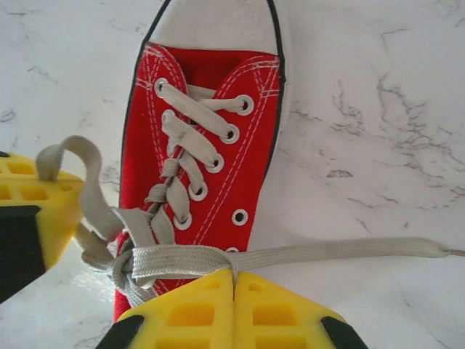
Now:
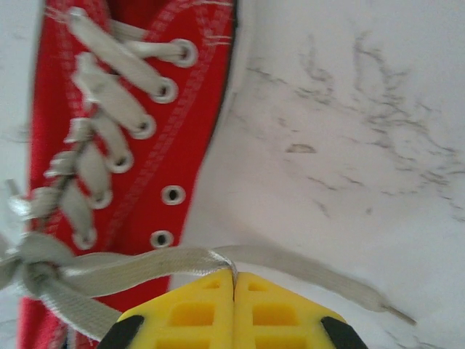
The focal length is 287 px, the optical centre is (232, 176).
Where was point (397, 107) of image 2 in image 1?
[420, 133]
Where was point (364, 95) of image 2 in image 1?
[390, 125]
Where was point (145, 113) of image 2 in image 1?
[216, 152]
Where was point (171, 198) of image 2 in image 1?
[238, 219]
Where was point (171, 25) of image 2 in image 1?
[234, 85]
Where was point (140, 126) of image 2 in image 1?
[213, 163]
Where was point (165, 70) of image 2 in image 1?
[231, 119]
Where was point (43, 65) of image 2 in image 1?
[133, 121]
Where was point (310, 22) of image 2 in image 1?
[337, 70]
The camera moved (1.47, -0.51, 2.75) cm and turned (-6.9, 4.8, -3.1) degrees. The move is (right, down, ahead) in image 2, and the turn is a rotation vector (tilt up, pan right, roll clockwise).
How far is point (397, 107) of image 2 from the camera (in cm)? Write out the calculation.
In image 1: (420, 133)
Lens distortion: small
With the camera's turn undone = (420, 133) rotated by (6.9, -4.8, 3.1) degrees = (394, 109)
Shift in x = 394 - 397 = -3 px, too small to triangulate
Depth ≈ 14.4 cm
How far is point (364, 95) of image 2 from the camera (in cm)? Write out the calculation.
In image 1: (390, 125)
Lens distortion: small
With the camera's turn undone = (390, 125) rotated by (6.9, -4.8, 3.1) degrees = (367, 99)
Shift in y = 99 - 95 = 4 px, too small to triangulate
Depth ≈ 14.3 cm
